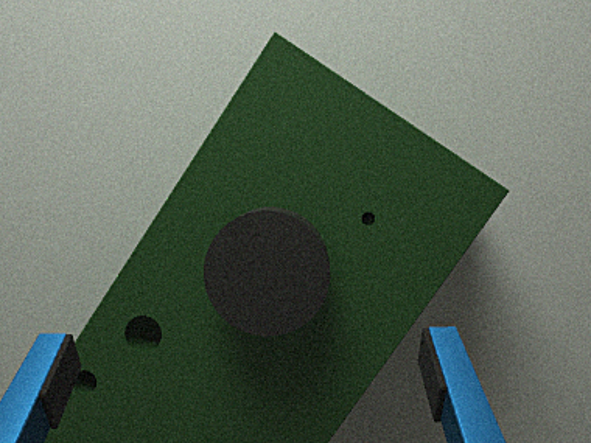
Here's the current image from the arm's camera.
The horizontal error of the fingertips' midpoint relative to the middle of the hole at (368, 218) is 4.2 centimeters.
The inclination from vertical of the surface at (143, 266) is 90 deg.
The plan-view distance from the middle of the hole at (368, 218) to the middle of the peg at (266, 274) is 4.3 centimeters.
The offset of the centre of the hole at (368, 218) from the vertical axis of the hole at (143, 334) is 10.3 centimeters.
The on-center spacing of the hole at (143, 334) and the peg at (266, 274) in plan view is 6.0 centimeters.
